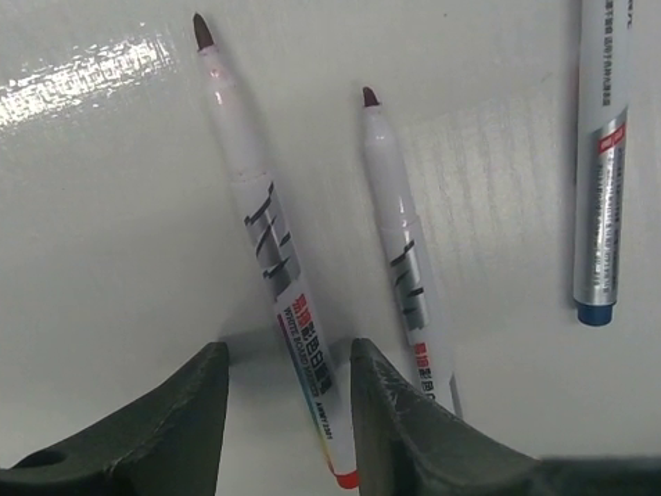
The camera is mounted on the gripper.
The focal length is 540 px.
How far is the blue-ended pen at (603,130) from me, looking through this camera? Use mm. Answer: 126 millimeters.
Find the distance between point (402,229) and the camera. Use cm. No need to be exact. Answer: 13 centimeters.
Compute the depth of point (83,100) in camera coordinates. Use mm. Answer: 120 millimeters.
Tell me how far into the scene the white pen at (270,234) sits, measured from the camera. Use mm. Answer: 130 millimeters.
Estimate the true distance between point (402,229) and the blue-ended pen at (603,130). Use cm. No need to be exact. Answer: 5 centimeters.
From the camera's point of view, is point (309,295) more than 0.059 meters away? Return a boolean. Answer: True
